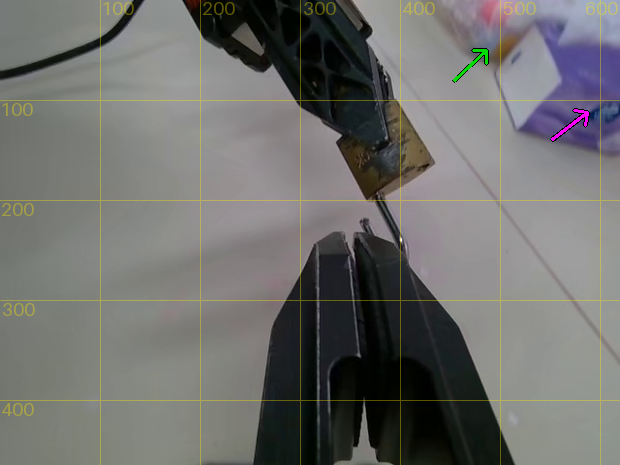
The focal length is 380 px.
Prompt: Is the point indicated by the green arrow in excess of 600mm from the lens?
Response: No

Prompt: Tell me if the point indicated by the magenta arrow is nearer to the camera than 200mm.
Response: No

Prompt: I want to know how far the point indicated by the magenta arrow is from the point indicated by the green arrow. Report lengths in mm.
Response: 127mm

